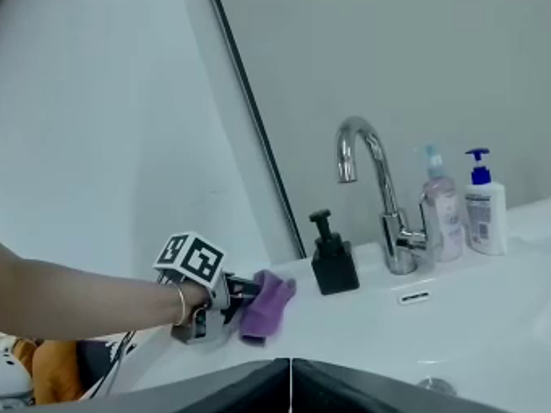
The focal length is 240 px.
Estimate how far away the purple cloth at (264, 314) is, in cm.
43.4
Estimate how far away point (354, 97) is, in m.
0.546
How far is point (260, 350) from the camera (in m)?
0.371
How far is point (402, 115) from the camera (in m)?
0.534
